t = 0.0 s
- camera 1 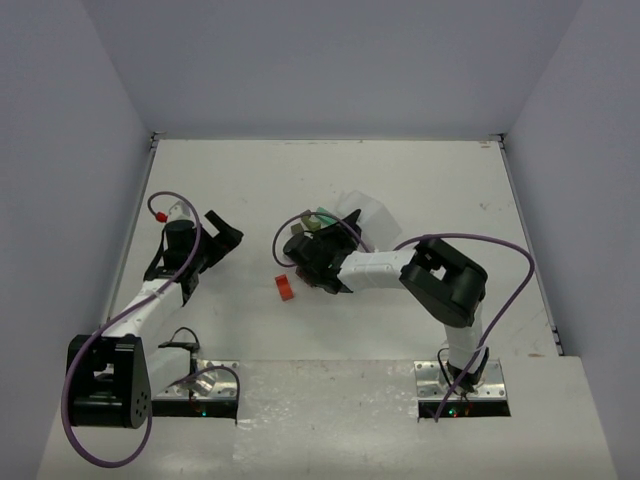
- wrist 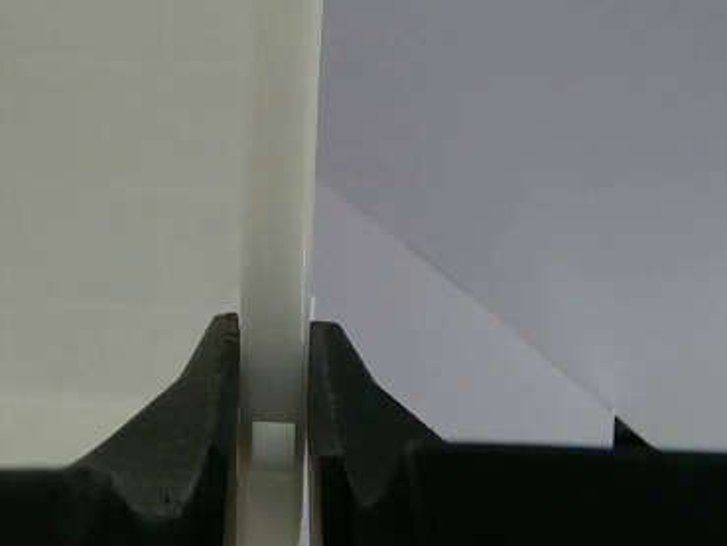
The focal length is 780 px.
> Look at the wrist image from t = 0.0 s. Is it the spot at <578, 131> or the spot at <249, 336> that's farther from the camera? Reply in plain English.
Comparing the spot at <249, 336> and the spot at <578, 131>, the more distant object is the spot at <578, 131>.
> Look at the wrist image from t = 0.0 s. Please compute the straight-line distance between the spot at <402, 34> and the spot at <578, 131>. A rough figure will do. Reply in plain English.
The spot at <402, 34> and the spot at <578, 131> are 5 in apart.
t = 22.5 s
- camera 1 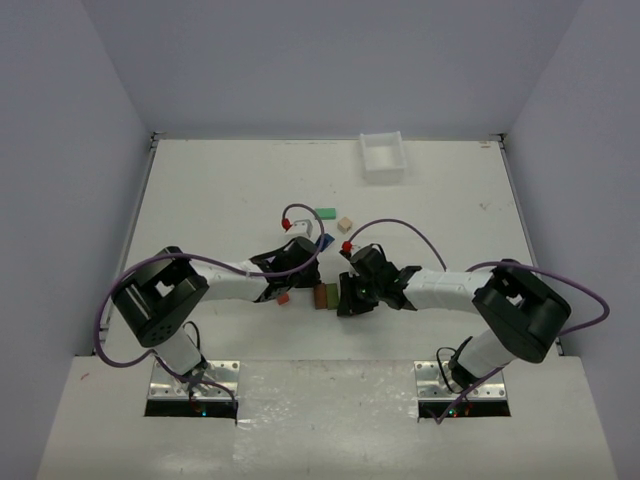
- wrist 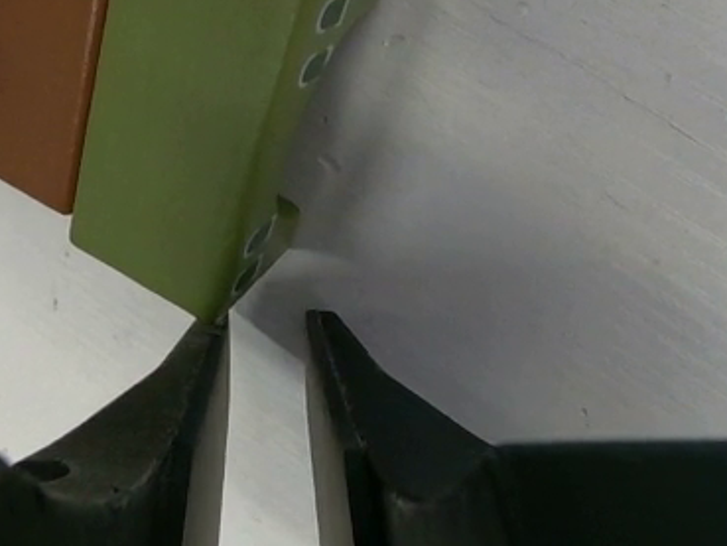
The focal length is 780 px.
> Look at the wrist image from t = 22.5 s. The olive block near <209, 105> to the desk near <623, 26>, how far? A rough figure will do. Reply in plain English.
The segment joining the olive block near <209, 105> and the desk near <623, 26> has a length of 2 in.
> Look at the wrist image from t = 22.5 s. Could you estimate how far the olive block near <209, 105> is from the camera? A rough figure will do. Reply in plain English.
The olive block near <209, 105> has a depth from the camera of 4 in.
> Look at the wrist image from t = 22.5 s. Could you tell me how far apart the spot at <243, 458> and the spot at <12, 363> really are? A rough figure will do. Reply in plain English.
The direct distance between the spot at <243, 458> and the spot at <12, 363> works out to 3 in.
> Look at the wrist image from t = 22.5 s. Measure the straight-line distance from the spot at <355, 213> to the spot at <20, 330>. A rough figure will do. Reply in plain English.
The distance of the spot at <355, 213> from the spot at <20, 330> is about 4 in.
